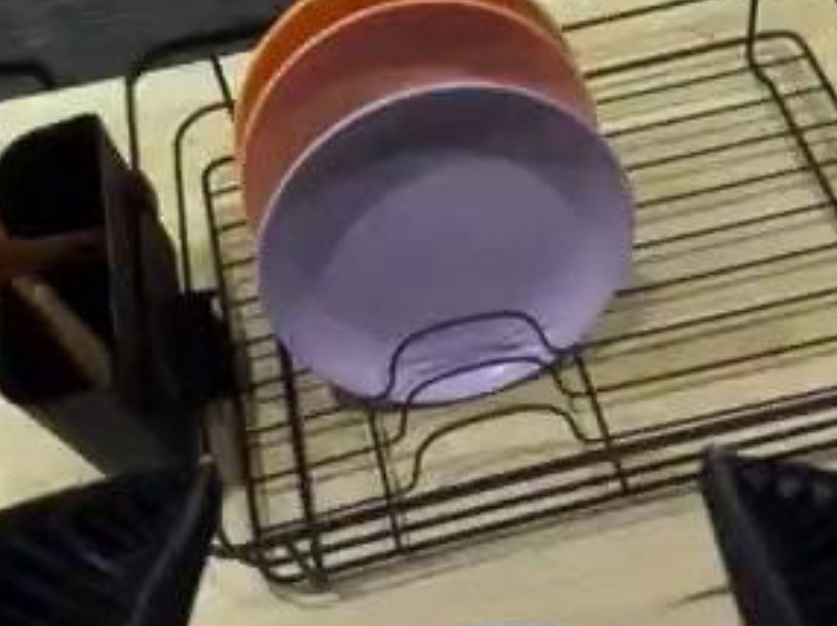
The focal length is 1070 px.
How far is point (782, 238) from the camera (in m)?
0.588
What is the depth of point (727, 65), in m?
0.658
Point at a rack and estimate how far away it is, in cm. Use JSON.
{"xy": [826, 320], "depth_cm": 56.0}
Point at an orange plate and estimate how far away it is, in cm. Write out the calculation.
Position in the image: (417, 42)
Edge pixels: (243, 138), (554, 44)
Size in the image = √((554 − 243)² + (138 − 44)²) = 325 px
Actual size ≈ 14.7 cm
Distance = focal length × actual size ÷ size in the image = 1070 × 14.7 ÷ 325 = 48.4 cm
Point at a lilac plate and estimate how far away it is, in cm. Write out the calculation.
Position in the image: (449, 217)
Edge pixels: (259, 244), (630, 244)
Size in the image = 630 − 259 = 371 px
Actual size ≈ 17.4 cm
Distance = focal length × actual size ÷ size in the image = 1070 × 17.4 ÷ 371 = 50.2 cm
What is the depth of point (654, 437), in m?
0.518
